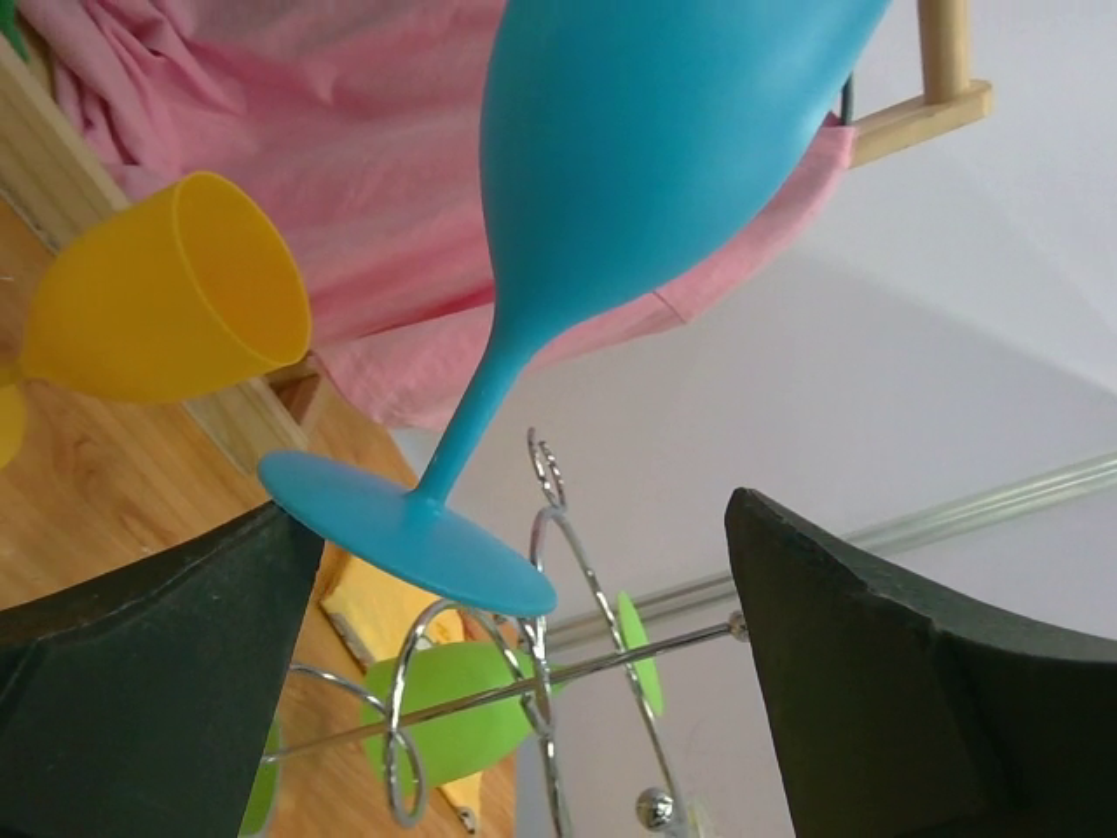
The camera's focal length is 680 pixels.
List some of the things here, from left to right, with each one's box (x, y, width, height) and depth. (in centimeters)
- yellow plastic goblet: [0, 173, 311, 286], 24.1 cm
- wooden rack: [0, 0, 991, 471], 37.1 cm
- pink cloth: [21, 0, 832, 428], 52.1 cm
- yellow sponge: [321, 557, 161, 274], 56.4 cm

